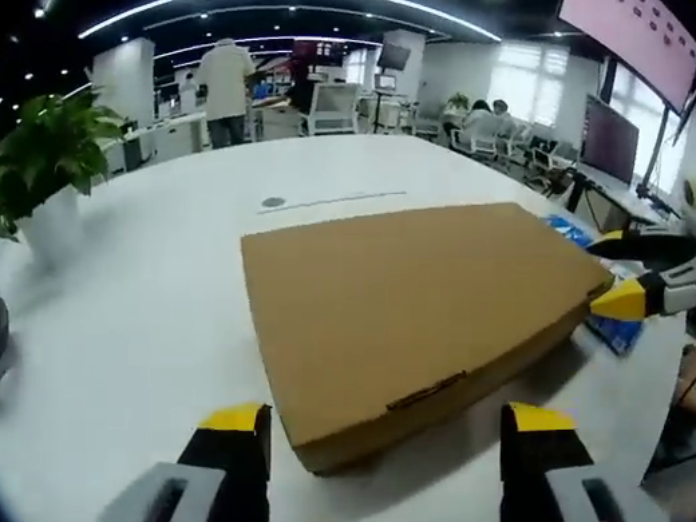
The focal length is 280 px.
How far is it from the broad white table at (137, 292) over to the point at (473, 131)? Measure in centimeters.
Around 351.7 cm.
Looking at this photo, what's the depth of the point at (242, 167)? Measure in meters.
It's 0.648 m away.
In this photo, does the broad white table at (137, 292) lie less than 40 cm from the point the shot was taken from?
Yes
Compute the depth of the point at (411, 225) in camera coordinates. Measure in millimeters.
Around 209 mm.
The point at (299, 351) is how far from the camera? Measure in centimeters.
About 11.7 cm.
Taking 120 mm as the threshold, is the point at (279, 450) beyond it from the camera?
Yes
